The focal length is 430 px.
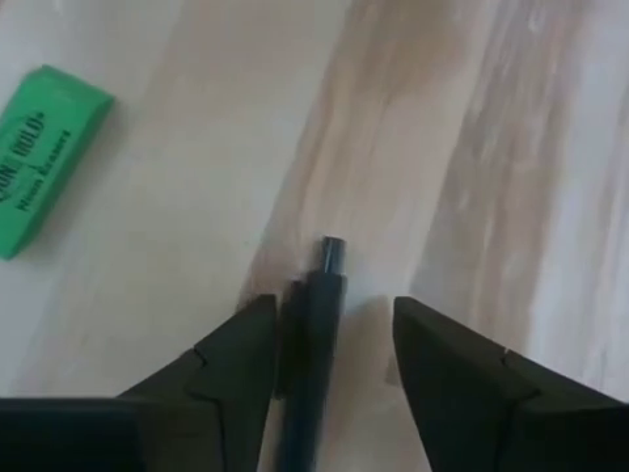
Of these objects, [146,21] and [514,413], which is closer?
[514,413]

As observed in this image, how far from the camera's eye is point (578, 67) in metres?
0.139

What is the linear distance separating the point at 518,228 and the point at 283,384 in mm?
81

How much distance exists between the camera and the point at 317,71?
123mm

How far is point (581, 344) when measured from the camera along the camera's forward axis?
0.126 metres

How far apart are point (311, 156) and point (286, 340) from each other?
0.166 ft

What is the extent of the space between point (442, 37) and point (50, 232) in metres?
0.125

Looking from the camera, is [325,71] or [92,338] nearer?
[92,338]

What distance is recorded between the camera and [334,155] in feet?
0.396

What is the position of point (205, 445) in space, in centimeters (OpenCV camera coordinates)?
(-1.3, 2.5, 5.1)

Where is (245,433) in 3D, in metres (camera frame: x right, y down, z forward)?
(-0.012, 0.034, 0.073)

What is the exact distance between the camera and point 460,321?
4.75 inches

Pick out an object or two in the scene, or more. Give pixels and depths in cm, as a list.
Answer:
- green eraser [22,180]: 9.9 cm
- black pen [313,321]: 11.1 cm

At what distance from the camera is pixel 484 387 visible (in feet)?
0.217

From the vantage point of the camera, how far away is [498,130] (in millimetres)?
131

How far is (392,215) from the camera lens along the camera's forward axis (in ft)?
0.398

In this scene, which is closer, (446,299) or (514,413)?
(514,413)
